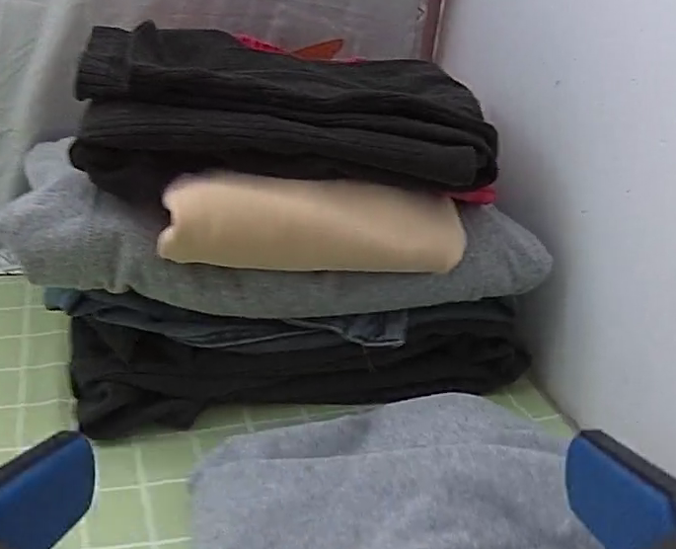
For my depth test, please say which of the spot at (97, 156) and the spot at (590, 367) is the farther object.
the spot at (590, 367)

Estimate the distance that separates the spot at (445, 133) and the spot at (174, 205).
16.9 cm

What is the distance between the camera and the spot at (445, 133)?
44.0 cm

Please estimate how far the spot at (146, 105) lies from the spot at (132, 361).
16.8 cm

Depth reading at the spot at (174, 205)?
39.5 cm

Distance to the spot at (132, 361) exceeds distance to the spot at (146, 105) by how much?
6.3 cm

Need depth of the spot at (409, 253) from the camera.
43.8 cm

